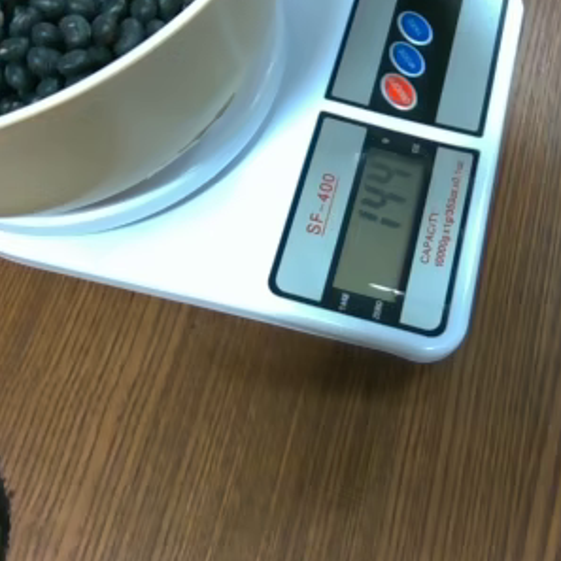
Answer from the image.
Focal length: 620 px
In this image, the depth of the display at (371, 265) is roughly 0.19 m.
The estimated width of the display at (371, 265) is 0.02 m.
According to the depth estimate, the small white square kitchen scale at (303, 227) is 0.20 m from the camera.
